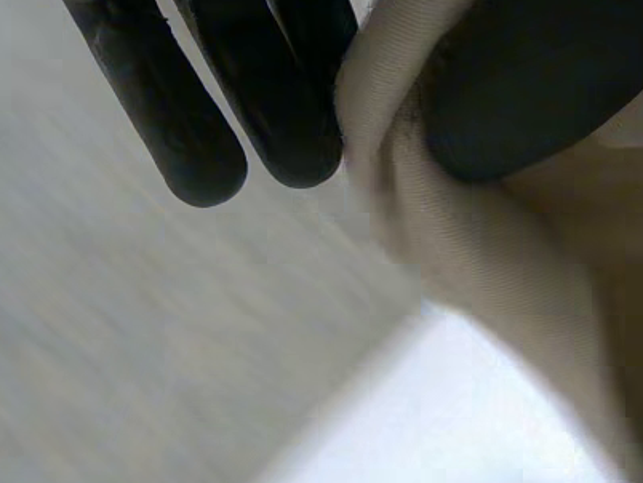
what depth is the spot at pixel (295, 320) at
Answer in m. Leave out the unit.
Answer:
0.618
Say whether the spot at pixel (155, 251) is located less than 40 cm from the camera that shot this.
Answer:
no
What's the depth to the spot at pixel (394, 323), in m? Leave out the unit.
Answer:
0.645
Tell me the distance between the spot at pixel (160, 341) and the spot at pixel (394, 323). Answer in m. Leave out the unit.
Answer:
0.226
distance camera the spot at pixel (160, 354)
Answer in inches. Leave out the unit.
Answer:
23.1
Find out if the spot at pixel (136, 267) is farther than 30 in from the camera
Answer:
no
